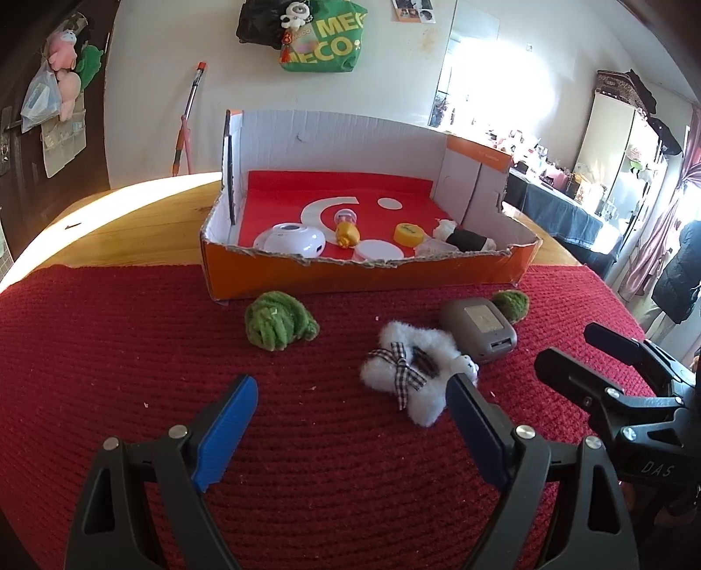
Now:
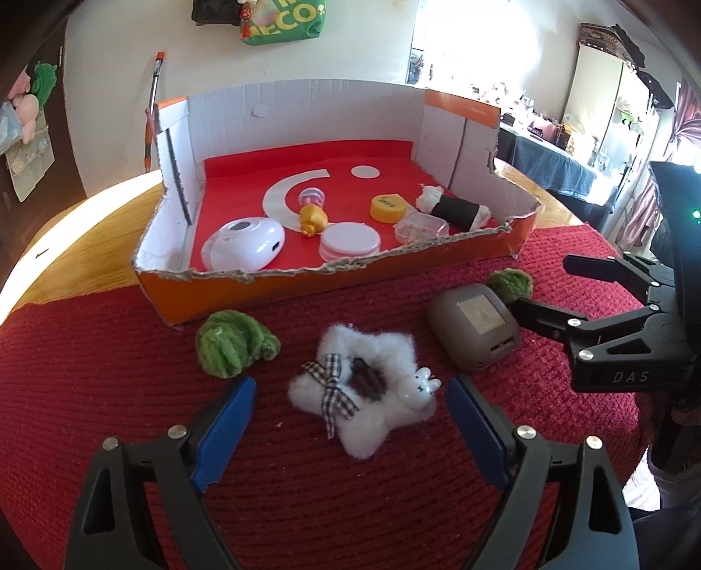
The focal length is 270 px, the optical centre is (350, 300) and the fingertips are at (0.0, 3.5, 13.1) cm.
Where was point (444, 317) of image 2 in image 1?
[453, 318]
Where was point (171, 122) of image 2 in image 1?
[233, 130]
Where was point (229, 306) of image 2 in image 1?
[277, 289]
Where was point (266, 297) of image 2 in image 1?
[309, 285]
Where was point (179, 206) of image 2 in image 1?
[228, 206]
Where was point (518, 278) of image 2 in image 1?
[518, 297]
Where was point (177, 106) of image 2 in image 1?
[237, 117]
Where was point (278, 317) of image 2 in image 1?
[315, 305]
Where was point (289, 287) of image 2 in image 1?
[331, 279]
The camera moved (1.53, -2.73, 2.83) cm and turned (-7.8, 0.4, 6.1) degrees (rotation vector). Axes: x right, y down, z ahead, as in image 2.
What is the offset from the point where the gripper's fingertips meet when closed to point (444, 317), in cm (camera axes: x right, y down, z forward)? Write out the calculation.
Match in image 1: (453, 318)
Lens distortion: small
Corrected for the turn = (453, 318) rotated by (7.8, -0.4, -6.1) degrees = (451, 270)
Parallax in y = 270 − 317 = -47 px
Pixels from centre = 270 − 300 = -30 px
Depth = (focal length × move down − pixels from centre × move ahead) ÷ parallax = (270 × (-2.73) − (-30) × 2.83) ÷ (-47) = (-737.1 − (-84.9)) ÷ (-47) = -652.2 ÷ (-47) = 13.9 cm
Right of the camera ≈ 5.0 cm
Down from the camera ≈ 0.9 cm
From the fingertips = (right, down, depth) − fingertips = (5.0, 0.9, 13.9) − (0.0, 3.5, 13.1) = (5.0, -2.6, 0.8) cm
Between the fingers? no
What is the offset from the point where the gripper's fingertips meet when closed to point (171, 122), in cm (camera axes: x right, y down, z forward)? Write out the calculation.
Match in image 1: (233, 130)
Lens distortion: too large to triangulate
Depth ≈ 14.2 cm
Right of the camera ≈ -14.1 cm
Down from the camera ≈ -14.0 cm
From the fingertips = (right, down, depth) − fingertips = (-14.1, -14.0, 14.2) − (0.0, 3.5, 13.1) = (-14.1, -17.5, 1.1) cm
Between the fingers? no
